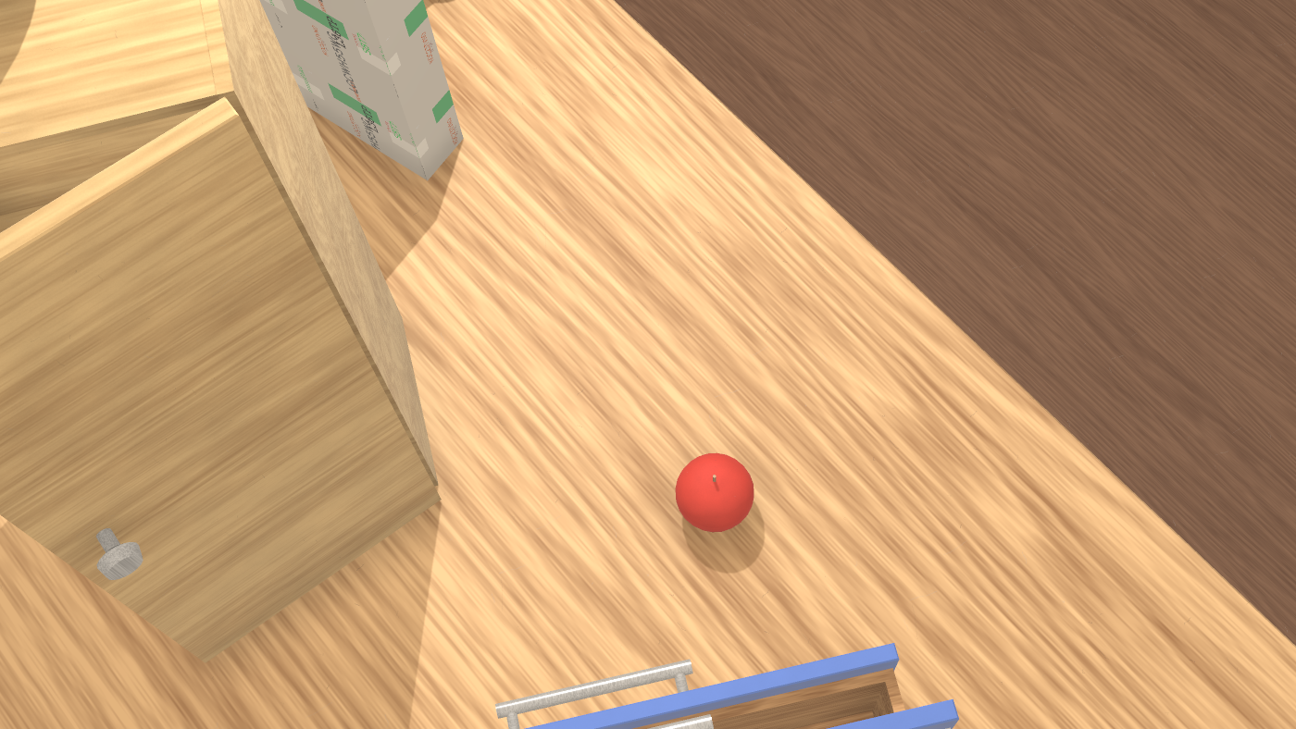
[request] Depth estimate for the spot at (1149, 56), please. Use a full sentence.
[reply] The distance from the camera to the spot at (1149, 56) is 7.3 ft.
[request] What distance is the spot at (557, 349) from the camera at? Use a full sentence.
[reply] Judging by eye, the spot at (557, 349) is 4.3 ft from the camera.
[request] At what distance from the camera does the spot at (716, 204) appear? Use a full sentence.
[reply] Judging by eye, the spot at (716, 204) is 4.5 ft from the camera.
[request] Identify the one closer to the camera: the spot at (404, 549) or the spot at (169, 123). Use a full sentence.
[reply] Of the two, the spot at (404, 549) and the spot at (169, 123), the one nearest the camera is the spot at (169, 123).
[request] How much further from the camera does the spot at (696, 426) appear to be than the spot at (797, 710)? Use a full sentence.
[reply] Relative to the camera, the spot at (696, 426) is deeper than the spot at (797, 710) by 0.6 ft.
